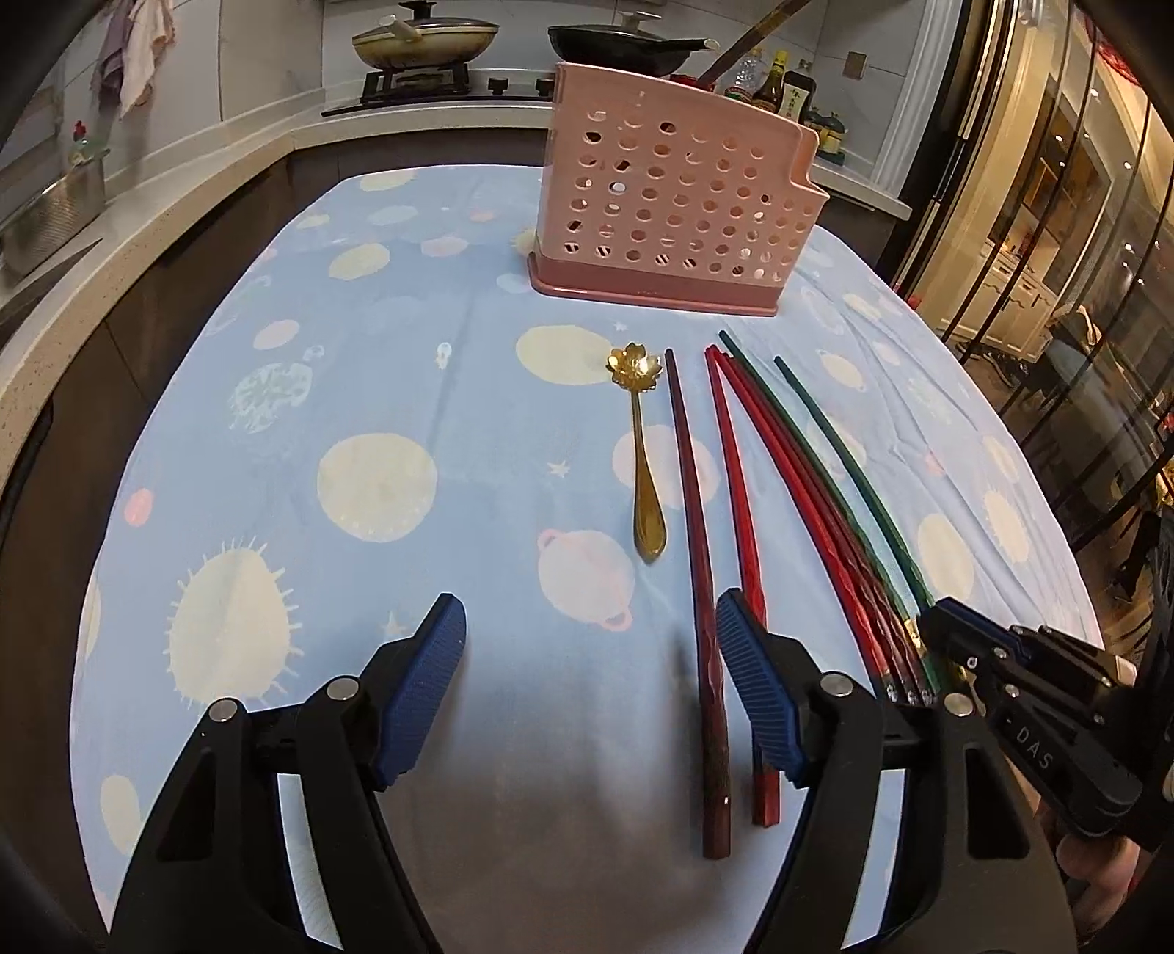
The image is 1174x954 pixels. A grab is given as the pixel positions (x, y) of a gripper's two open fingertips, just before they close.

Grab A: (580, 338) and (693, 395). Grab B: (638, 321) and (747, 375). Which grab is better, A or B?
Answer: A

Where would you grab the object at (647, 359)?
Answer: [[574, 340], [695, 398]]

